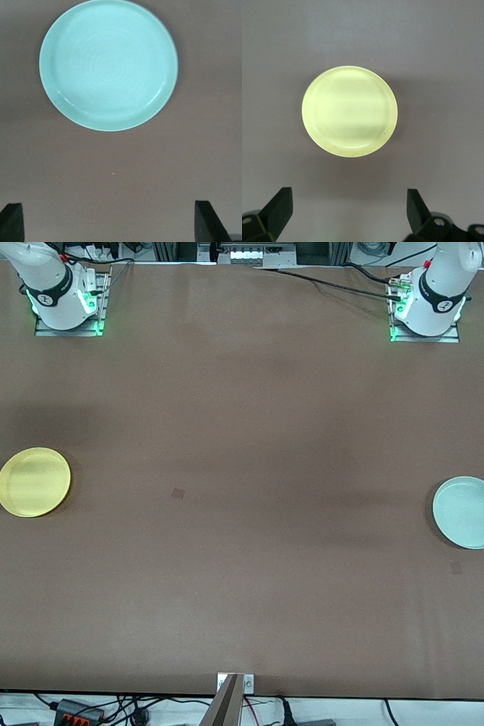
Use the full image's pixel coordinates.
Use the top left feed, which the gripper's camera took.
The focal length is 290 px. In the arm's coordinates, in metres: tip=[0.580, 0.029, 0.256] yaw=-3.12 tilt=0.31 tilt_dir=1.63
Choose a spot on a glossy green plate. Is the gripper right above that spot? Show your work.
Glossy green plate: pixel (109, 64)
Going straight down, the gripper lands at: (118, 70)
Error right in the image ≈ -0.011 m
Error up in the image ≈ 0.008 m
Image right, in the arm's axes = (cos(yaw), sin(yaw)) = (cos(-3.12), sin(-3.12)) = (-1.000, -0.022)
Image up, in the arm's axes = (-sin(yaw), cos(yaw)) = (0.022, -1.000)
Move = error right · image right + error up · image up = -0.011 · (-1.000, -0.022) + 0.008 · (0.022, -1.000) = (0.011, -0.008) m
Target = tip + move = (0.580, 0.029) + (0.011, -0.008) = (0.591, 0.021) m
Length of the move = √(0.011² + (-0.008)²) = 0.014 m
Lined up (within 0.02 m)? 0.014 < 0.02, so yes
